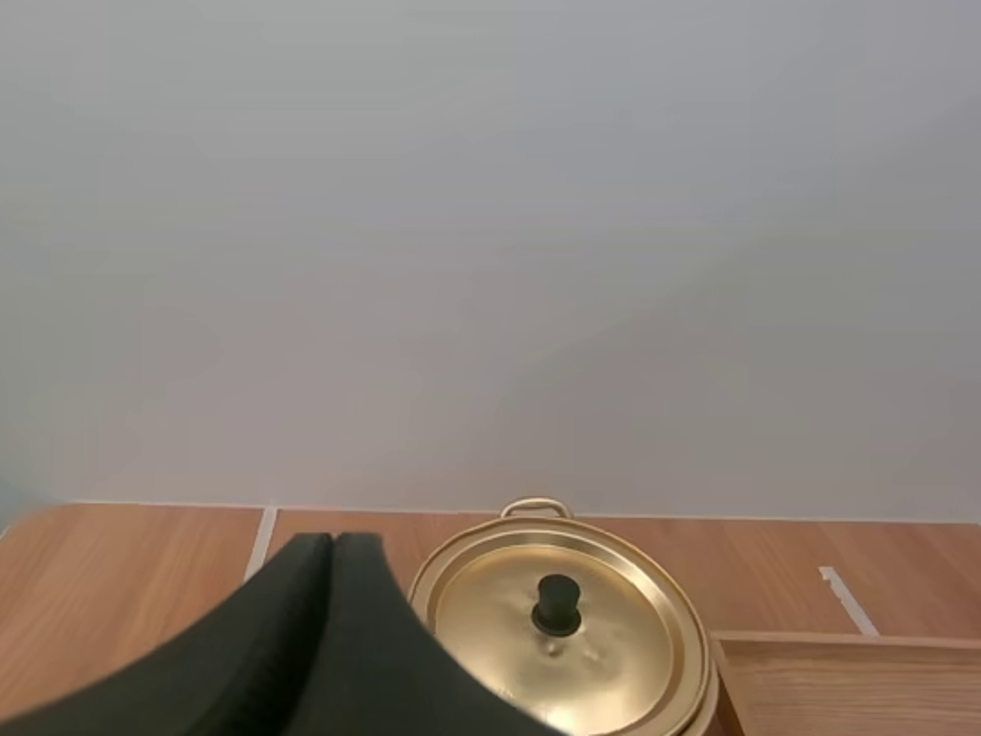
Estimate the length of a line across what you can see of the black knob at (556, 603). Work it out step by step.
Actual size ≈ 3.3 cm
Edge pixels: (556, 575), (556, 635)
Size in the image = 635 − 575 = 60 px
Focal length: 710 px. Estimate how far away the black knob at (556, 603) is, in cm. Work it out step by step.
Distance from the camera = focal length × actual size ÷ size in the image = 710 × 3.3 ÷ 60 = 39.0 cm
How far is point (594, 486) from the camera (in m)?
0.60
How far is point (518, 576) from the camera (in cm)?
43.3
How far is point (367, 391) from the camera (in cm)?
56.0
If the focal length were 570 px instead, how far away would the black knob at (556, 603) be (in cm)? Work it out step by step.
Distance from the camera = focal length × actual size ÷ size in the image = 570 × 3.3 ÷ 60 = 31.4 cm
